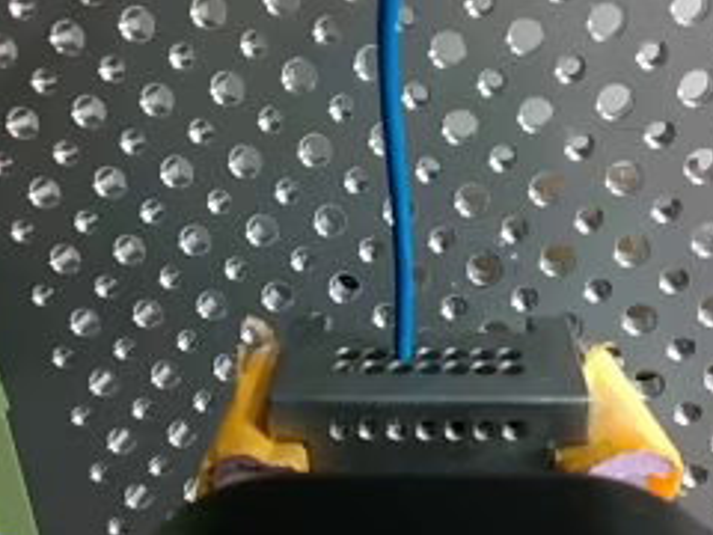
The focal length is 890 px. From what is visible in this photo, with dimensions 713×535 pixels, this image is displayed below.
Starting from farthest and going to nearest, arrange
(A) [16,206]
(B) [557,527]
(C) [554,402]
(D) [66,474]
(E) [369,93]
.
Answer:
(D) [66,474] → (A) [16,206] → (E) [369,93] → (C) [554,402] → (B) [557,527]

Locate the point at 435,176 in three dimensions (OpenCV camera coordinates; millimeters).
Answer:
(21, -25, 241)

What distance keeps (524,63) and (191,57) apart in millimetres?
89

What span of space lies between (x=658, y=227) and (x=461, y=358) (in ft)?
0.429

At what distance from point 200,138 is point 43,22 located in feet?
0.166

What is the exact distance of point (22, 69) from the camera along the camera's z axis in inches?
9.89

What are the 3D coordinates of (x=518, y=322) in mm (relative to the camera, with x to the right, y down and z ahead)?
(45, 15, 249)

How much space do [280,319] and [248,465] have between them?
148 millimetres

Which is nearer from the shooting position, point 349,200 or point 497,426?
point 497,426

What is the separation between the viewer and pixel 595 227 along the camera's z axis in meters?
0.237

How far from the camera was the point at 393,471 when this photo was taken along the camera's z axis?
11.7 centimetres

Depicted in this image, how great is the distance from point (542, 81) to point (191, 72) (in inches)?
3.66

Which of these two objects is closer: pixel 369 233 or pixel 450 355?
pixel 450 355

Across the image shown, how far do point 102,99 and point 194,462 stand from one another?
11.3cm

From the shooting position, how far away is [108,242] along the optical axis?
26.4 cm

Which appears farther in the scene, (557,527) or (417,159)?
(417,159)

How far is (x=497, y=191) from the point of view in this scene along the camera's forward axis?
0.238 meters

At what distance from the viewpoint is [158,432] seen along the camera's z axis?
282 millimetres

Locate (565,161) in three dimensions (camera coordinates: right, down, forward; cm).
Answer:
(5.5, -2.8, 23.2)

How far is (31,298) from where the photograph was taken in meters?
0.275

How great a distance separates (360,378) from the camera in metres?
0.118

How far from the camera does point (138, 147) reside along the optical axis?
0.833 feet

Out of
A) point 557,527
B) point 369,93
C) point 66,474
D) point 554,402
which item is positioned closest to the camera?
point 557,527
